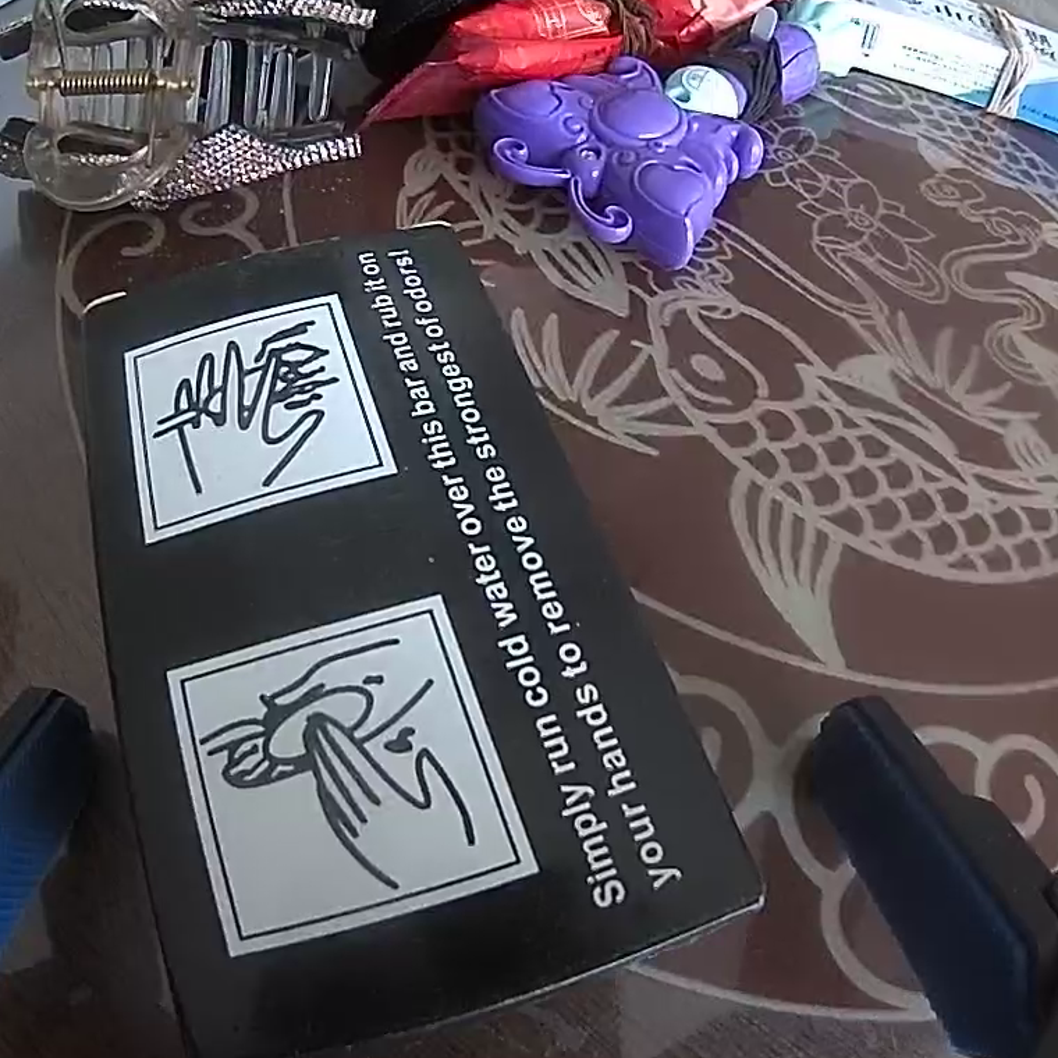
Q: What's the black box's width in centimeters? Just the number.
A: 5
